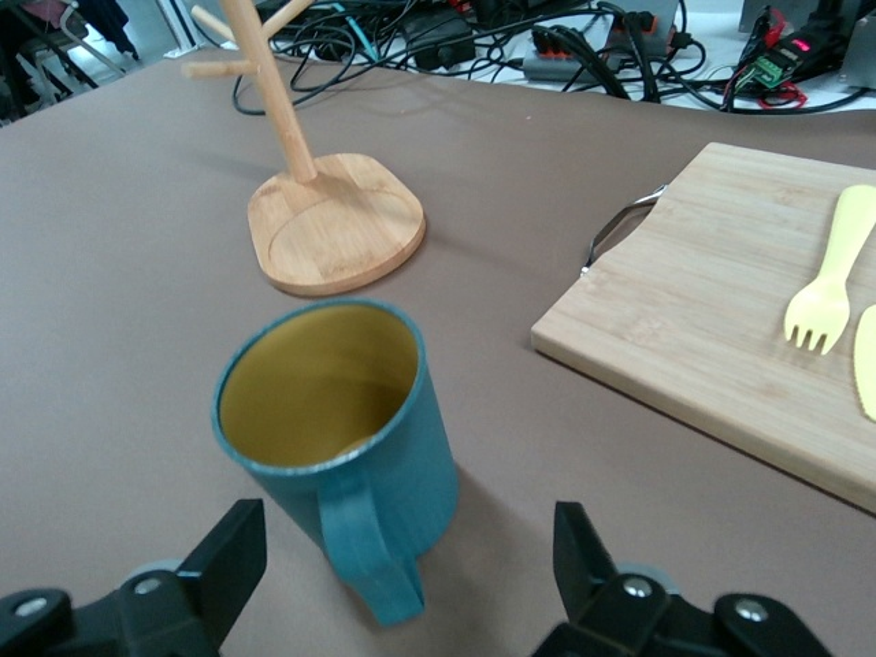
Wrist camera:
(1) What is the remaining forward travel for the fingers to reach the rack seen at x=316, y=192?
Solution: 0.334 m
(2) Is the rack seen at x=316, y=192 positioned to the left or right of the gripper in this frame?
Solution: left
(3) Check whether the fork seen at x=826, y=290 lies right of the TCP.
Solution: yep
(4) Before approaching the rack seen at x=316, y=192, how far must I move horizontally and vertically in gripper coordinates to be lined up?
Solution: left 0.105 m and up 0.163 m
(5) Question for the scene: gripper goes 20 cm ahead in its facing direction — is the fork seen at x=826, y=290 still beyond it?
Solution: nope
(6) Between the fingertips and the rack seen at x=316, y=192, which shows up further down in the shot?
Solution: the fingertips
